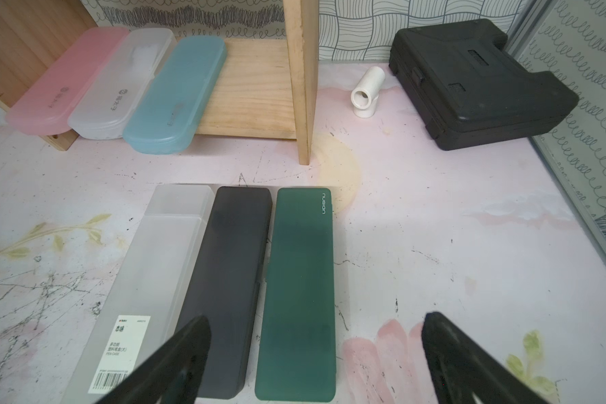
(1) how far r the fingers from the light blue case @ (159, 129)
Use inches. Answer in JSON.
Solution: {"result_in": 11}
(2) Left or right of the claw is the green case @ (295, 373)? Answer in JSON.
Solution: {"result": "left"}
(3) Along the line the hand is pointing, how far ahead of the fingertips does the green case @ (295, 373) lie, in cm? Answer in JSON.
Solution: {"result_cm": 5}
